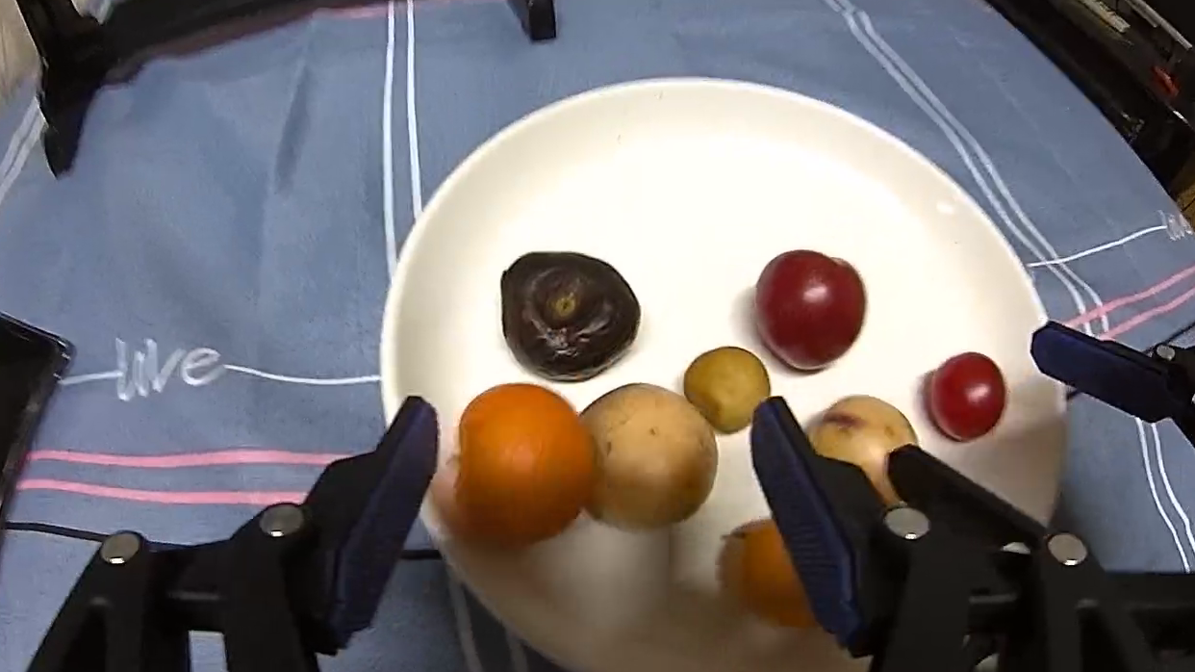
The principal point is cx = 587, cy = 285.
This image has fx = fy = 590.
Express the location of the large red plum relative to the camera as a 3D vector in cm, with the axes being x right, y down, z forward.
(7.2, 1.9, 18.5)

